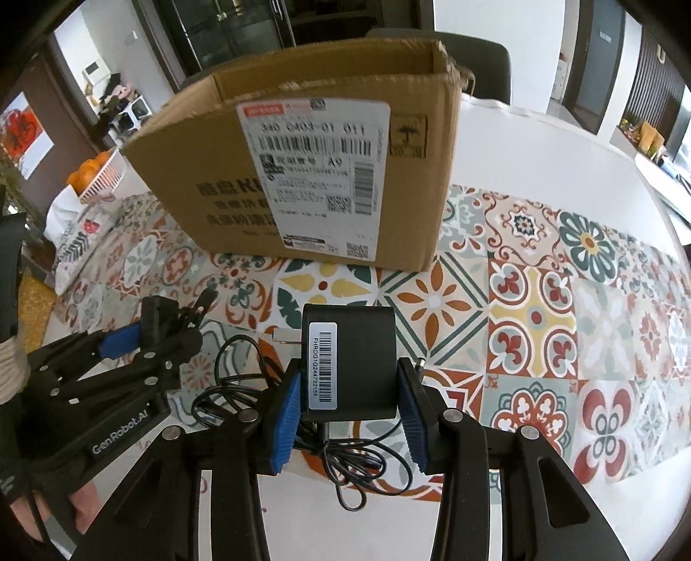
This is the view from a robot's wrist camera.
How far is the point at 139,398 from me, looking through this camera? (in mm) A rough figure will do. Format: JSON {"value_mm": 77}
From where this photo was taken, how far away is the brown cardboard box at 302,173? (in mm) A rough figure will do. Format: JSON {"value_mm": 137}
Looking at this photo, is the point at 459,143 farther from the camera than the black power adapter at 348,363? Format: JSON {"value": true}
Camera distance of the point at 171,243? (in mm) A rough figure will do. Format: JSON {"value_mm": 281}
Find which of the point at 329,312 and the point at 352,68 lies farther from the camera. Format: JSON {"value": "point at 352,68"}
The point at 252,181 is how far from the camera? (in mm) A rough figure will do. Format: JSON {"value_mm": 148}
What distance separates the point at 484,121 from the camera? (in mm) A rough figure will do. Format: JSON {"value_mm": 314}
